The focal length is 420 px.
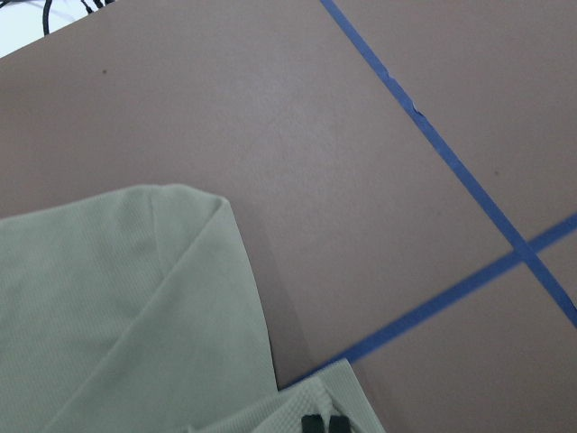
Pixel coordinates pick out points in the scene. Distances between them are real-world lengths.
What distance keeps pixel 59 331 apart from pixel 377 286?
22.1 centimetres

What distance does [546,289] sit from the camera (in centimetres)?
26.8

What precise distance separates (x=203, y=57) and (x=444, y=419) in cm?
33.5

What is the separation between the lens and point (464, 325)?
265 millimetres

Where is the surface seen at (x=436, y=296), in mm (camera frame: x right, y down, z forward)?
(97, 53, 274)

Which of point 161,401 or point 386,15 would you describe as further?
point 386,15

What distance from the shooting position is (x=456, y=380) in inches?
9.99

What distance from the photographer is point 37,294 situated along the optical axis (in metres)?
0.301

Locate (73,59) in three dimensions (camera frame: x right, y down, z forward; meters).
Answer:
(-0.200, -0.145, 0.386)

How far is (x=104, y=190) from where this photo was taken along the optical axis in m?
0.329

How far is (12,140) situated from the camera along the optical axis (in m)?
0.357

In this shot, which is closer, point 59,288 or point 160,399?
point 160,399

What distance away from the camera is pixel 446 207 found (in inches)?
11.66

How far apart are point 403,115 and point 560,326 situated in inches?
7.15

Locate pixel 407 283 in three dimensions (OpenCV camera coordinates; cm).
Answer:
(7.8, 4.6, 27.9)

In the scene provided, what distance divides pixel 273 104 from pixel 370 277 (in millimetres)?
162

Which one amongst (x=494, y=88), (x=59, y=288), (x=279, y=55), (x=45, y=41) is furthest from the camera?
(x=45, y=41)

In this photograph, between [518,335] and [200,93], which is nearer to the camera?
[518,335]

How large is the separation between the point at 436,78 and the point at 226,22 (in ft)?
0.639

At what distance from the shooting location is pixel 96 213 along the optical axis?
32.2 centimetres

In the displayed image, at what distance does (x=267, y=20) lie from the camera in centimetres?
38.0

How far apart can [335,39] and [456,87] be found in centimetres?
11.1

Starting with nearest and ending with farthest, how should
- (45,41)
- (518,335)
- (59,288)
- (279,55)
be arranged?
1. (518,335)
2. (59,288)
3. (279,55)
4. (45,41)
